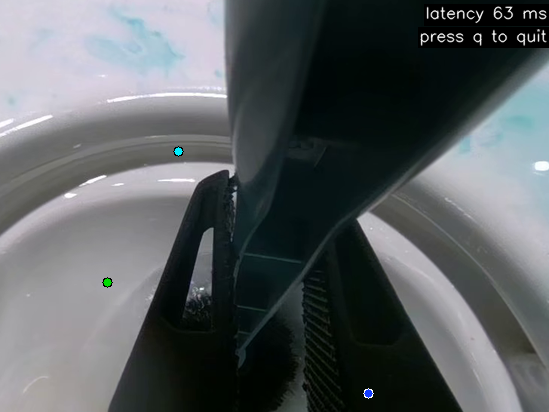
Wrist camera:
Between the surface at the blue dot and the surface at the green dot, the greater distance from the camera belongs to the surface at the green dot.
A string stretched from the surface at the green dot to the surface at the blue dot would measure 0.193m.
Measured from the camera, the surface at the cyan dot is 0.176m away.
